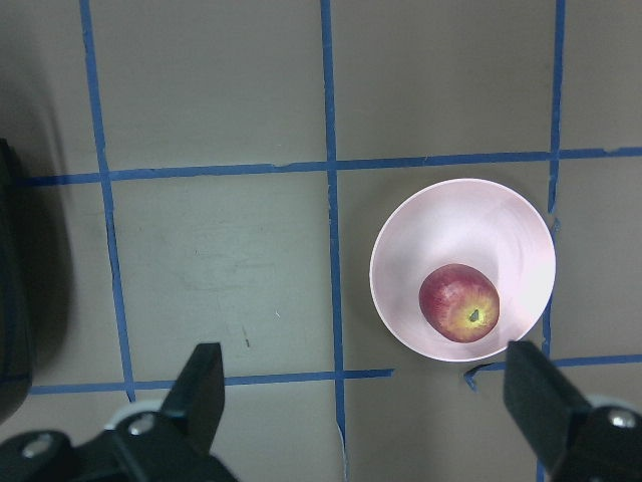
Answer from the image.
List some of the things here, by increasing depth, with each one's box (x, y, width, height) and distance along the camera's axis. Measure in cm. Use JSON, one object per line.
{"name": "red apple", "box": [419, 264, 81, 78], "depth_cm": 45.1}
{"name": "black curved object", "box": [0, 139, 32, 284], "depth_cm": 45.2}
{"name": "pink plate", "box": [370, 179, 186, 183], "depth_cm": 50.9}

